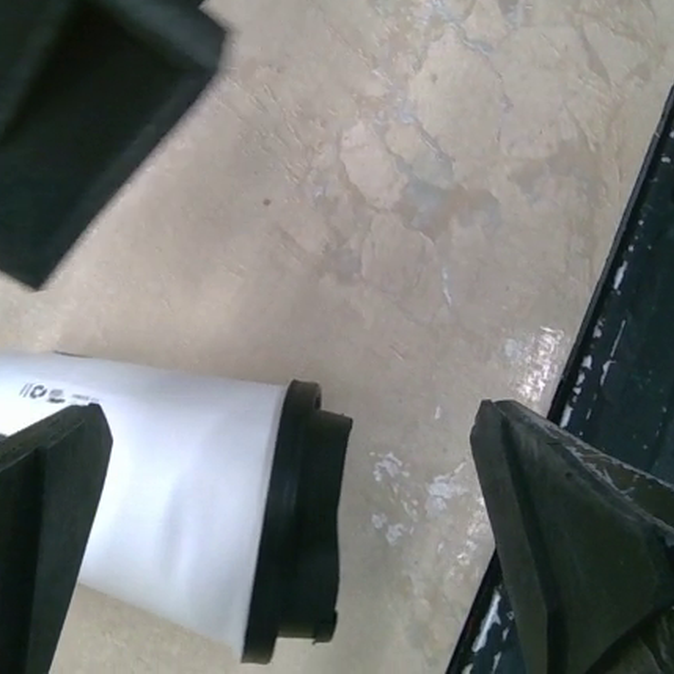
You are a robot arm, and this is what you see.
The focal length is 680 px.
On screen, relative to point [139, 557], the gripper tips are higher.
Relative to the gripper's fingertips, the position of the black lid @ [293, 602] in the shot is lower.
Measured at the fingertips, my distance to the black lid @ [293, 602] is 0.066 metres.
